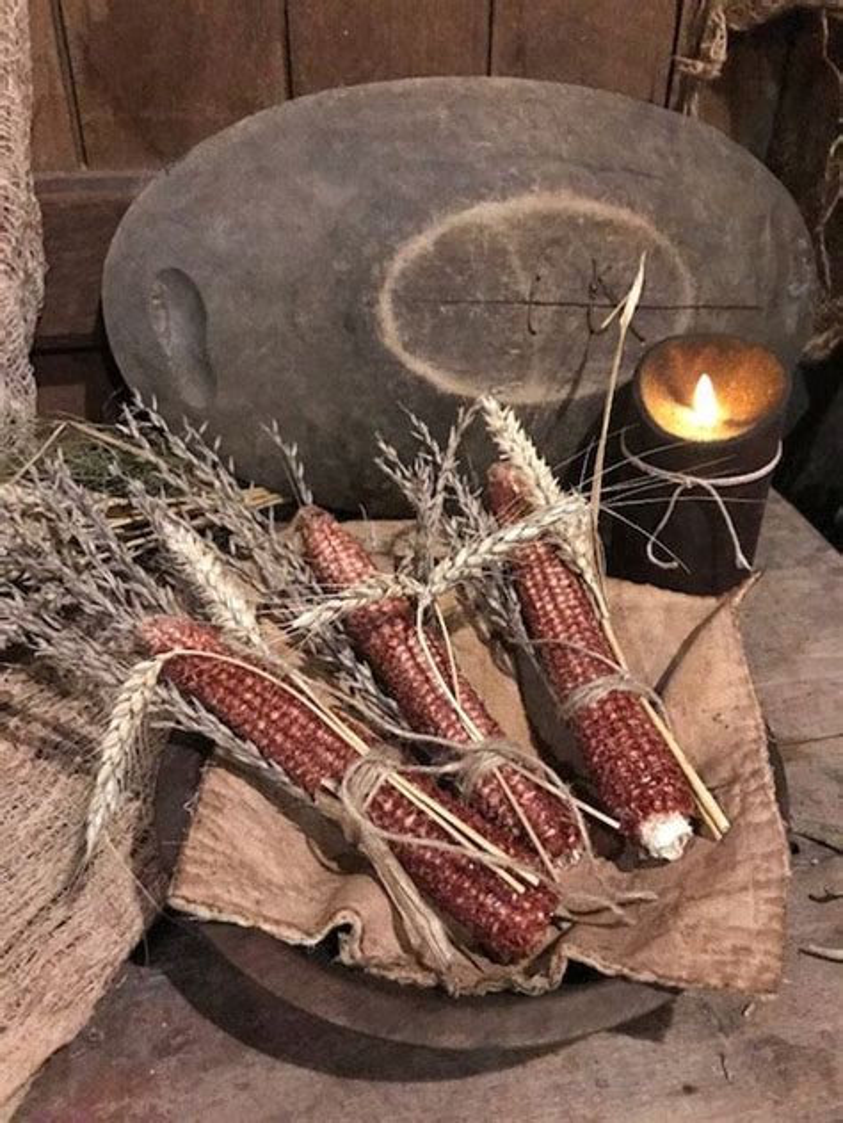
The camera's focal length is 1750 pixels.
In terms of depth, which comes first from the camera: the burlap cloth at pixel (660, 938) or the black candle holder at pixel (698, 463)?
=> The burlap cloth
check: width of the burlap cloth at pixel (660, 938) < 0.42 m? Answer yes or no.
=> Yes
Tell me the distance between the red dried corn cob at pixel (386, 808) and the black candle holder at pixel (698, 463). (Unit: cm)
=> About 24.3 cm
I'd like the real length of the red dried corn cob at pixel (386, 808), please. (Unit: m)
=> About 0.208 m
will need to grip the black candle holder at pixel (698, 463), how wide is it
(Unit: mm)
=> About 77 mm
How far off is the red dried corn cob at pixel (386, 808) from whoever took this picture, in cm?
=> About 70.8 cm
